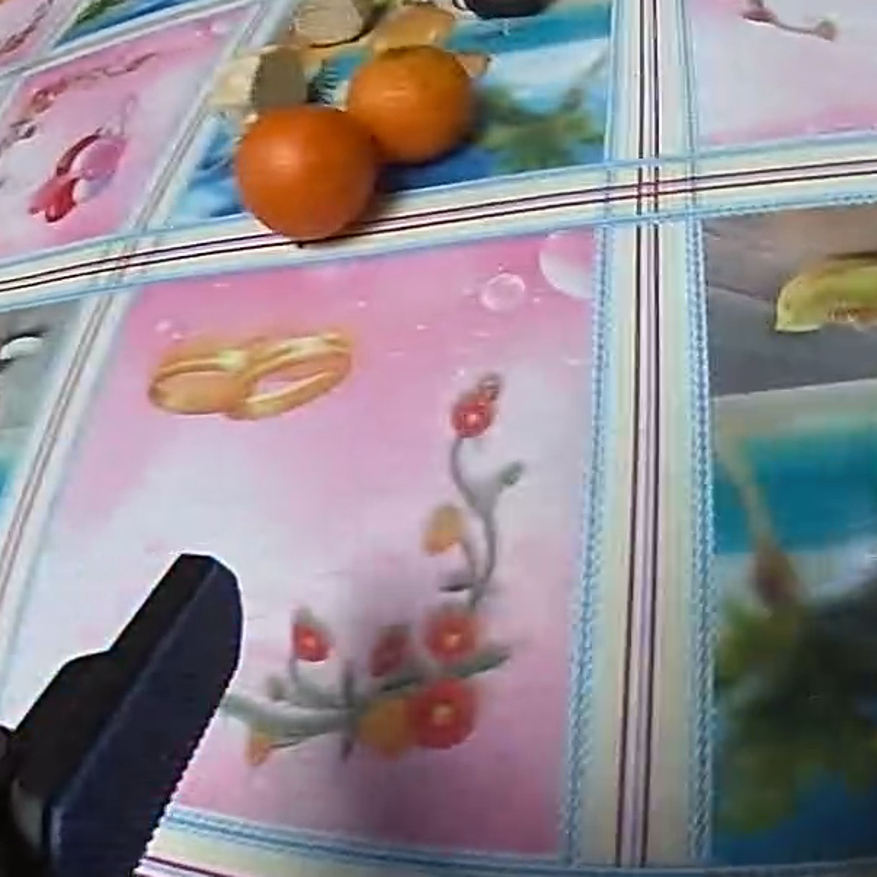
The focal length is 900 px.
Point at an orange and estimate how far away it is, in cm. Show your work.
Pixel: (306, 165)
Edges: (268, 224), (343, 112)
Size in the image = sqrt((343 - 268)**2 + (224 - 112)**2) = 135 px
True size ~ 3.0 cm
Distance from the camera = focal length * true size / size in the image = 900 * 3.0 / 135 = 20.0 cm
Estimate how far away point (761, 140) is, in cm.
19.4
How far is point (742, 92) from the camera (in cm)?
20.5
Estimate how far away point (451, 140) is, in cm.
20.9
